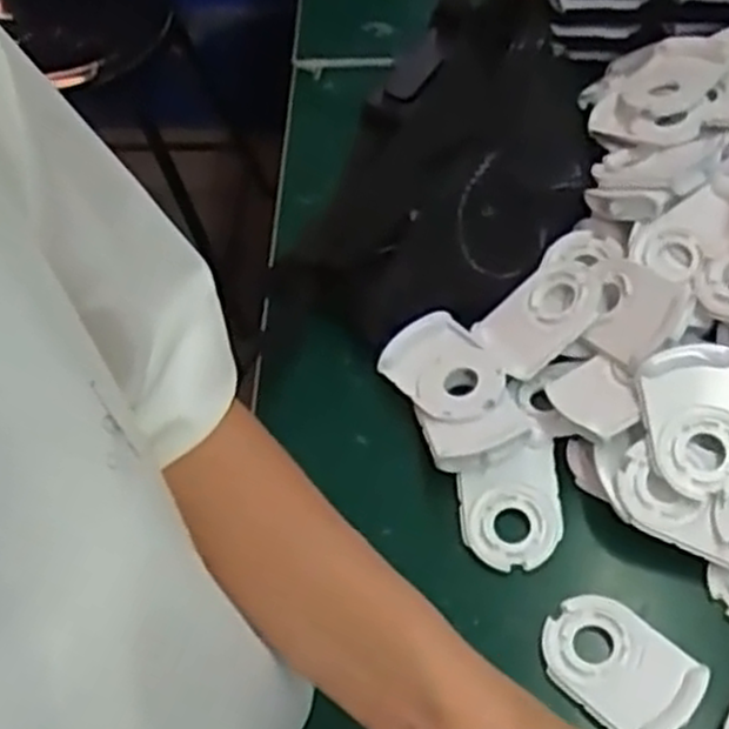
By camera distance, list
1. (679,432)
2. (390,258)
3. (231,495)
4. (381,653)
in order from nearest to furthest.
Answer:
1. (381,653)
2. (231,495)
3. (679,432)
4. (390,258)

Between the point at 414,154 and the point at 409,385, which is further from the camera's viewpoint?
the point at 414,154

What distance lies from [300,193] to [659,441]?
321mm

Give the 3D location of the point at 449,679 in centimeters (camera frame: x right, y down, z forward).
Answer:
(3.0, 11.2, 32.7)

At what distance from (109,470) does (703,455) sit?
0.347 m

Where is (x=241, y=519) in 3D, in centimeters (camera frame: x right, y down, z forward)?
(-4.8, 6.1, 36.3)

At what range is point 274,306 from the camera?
63.3 cm

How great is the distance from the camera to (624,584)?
1.662 feet

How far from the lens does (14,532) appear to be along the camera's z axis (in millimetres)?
233

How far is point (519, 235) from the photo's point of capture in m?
0.612

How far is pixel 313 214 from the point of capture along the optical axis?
66.5 cm

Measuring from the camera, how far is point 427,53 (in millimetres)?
717

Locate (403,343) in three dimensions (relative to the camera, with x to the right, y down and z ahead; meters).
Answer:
(0.025, -0.013, 0.581)

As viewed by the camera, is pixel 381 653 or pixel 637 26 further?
pixel 637 26

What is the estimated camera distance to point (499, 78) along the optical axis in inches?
25.10

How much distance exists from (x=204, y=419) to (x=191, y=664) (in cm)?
11.5

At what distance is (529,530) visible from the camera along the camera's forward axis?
0.522m

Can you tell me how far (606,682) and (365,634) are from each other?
0.192 m

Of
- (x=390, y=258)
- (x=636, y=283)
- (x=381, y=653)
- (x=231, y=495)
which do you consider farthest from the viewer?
(x=390, y=258)

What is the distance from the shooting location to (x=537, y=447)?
0.540 meters

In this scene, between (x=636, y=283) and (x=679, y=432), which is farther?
(x=636, y=283)

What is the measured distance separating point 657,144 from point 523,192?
0.091 m

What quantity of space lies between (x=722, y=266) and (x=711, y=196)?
0.046 meters
